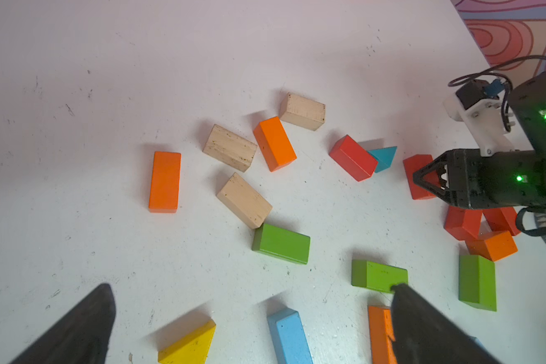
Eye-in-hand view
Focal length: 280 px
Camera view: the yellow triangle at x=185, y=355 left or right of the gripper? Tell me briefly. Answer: The yellow triangle at x=185, y=355? left.
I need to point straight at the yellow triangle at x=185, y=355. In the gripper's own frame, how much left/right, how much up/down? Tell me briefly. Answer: You'd move 5.9 cm left and 19.4 cm down.
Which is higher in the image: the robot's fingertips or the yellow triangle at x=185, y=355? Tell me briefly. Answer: The robot's fingertips are higher in the image.
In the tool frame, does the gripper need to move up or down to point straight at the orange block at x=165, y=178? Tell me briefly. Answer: It's down in the gripper's frame.
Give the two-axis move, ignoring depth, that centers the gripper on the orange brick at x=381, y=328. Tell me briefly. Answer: You'd go 15.5 cm right and 24.1 cm down.
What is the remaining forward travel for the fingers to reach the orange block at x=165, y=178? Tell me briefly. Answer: 19.1 cm or so.
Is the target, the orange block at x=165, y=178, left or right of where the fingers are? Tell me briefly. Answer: Should be left.
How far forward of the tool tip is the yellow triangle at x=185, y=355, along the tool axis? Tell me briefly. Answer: 8.4 cm in the pointing direction.
